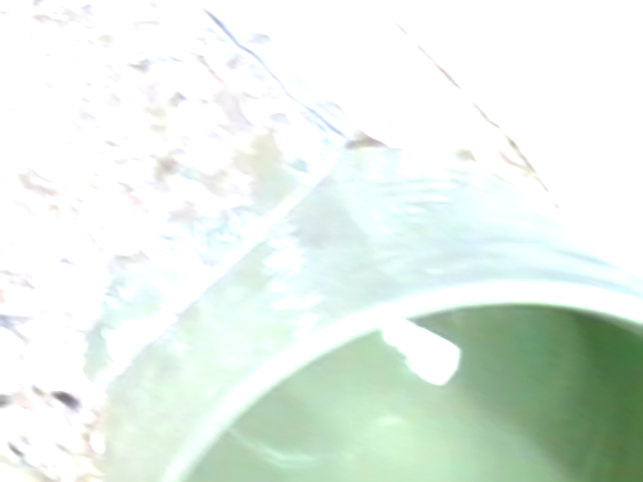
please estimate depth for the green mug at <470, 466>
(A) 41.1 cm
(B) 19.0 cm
B
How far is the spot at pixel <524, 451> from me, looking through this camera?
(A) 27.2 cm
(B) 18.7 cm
B
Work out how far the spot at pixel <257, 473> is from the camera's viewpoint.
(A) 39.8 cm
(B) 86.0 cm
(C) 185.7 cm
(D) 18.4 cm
D
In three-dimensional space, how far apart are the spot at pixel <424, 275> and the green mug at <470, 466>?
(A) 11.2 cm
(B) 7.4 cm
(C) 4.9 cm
B
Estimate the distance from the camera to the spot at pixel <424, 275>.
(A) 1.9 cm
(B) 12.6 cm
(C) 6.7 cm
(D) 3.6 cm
B
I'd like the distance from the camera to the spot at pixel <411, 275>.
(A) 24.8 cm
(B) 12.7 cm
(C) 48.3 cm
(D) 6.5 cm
B
